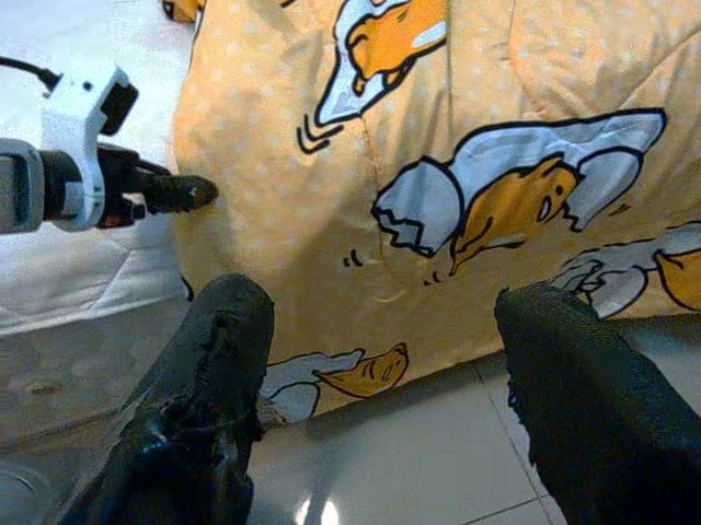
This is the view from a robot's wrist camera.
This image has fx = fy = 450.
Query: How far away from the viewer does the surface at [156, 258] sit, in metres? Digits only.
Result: 0.417
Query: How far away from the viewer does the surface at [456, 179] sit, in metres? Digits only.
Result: 0.416
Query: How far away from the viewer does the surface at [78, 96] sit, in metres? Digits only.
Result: 0.274
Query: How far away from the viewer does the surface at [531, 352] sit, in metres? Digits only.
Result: 0.087
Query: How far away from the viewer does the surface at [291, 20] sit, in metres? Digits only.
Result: 0.418
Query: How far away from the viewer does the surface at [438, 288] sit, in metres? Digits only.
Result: 0.530
